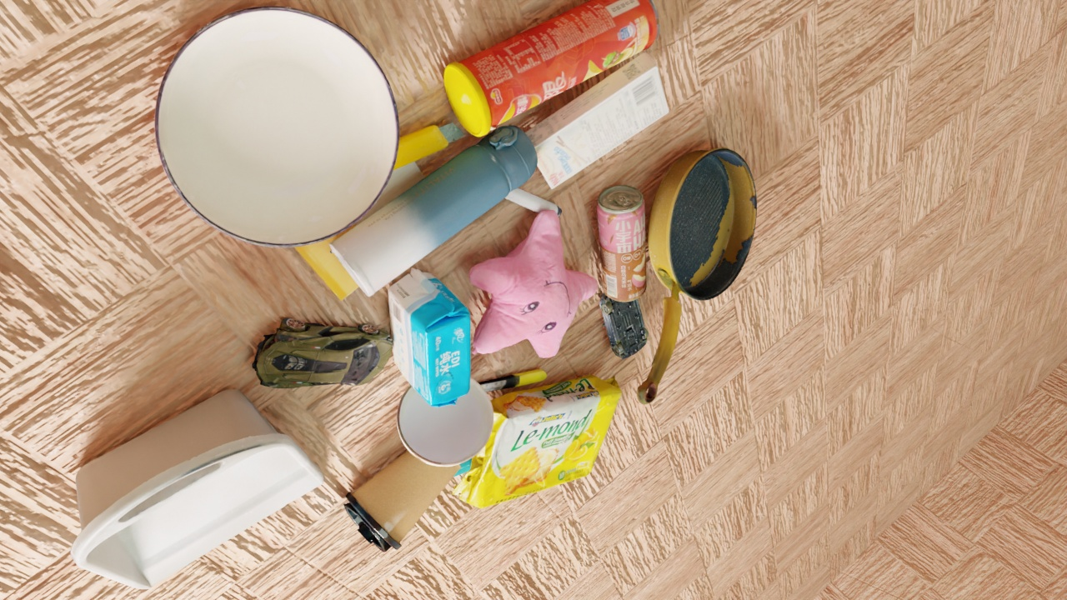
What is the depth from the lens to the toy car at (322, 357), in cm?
79.9
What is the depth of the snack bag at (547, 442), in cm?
104.9
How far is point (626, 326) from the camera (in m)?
1.040
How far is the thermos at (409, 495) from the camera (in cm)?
94.7
